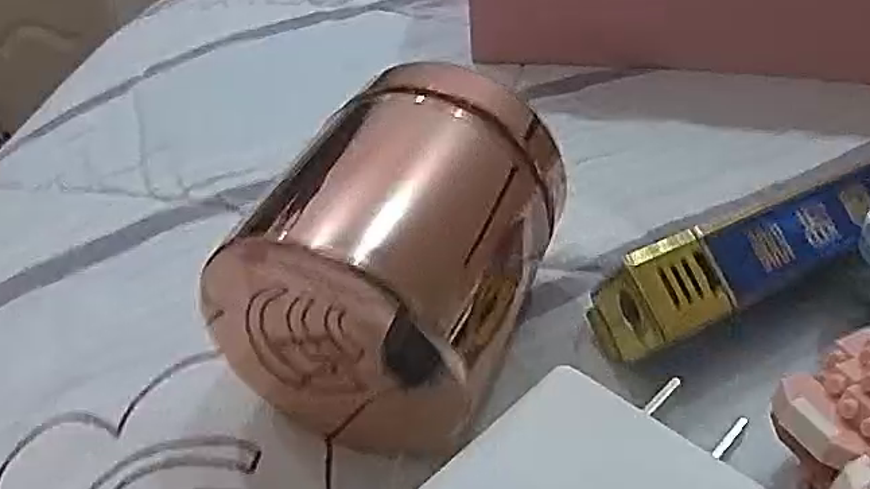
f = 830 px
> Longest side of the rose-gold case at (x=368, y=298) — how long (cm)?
I make the rose-gold case at (x=368, y=298) about 6.1 cm.
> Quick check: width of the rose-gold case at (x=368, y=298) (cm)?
Around 4.0 cm across.
